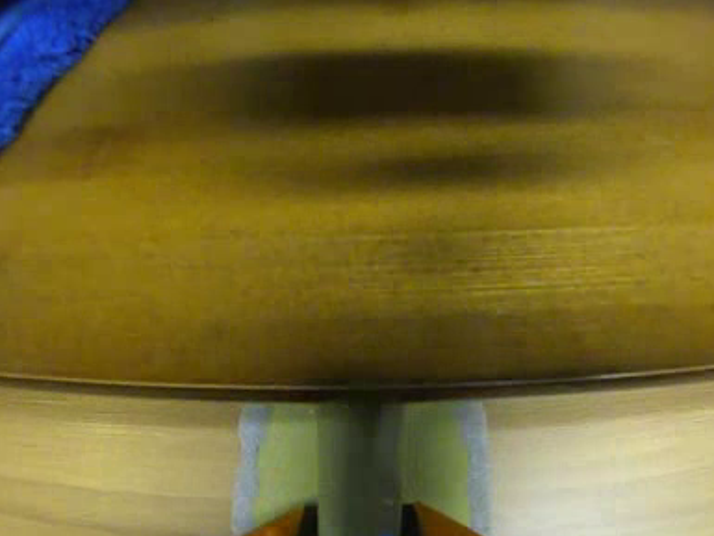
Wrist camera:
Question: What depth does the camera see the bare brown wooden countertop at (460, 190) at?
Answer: 122 mm.

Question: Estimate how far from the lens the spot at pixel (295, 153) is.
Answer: 129 mm.

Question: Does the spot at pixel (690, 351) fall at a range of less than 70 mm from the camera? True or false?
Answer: False.

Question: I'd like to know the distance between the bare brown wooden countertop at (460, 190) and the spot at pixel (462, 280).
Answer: 23 mm.

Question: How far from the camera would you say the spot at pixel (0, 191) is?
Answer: 131 mm.

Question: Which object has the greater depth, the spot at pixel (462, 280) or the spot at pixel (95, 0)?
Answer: The spot at pixel (95, 0).

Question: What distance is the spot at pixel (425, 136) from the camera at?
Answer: 129 mm.

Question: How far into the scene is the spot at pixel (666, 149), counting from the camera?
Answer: 124 mm.

